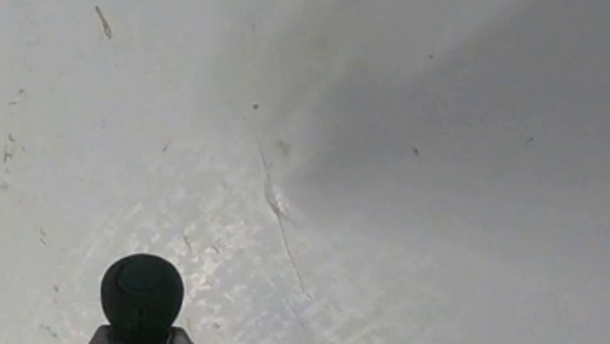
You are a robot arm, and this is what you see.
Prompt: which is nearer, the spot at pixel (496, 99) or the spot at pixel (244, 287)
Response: spot at pixel (496, 99)

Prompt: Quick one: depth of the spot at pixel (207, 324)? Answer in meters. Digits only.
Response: 0.184

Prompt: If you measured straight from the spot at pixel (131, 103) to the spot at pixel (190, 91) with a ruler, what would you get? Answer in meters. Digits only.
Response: 0.017

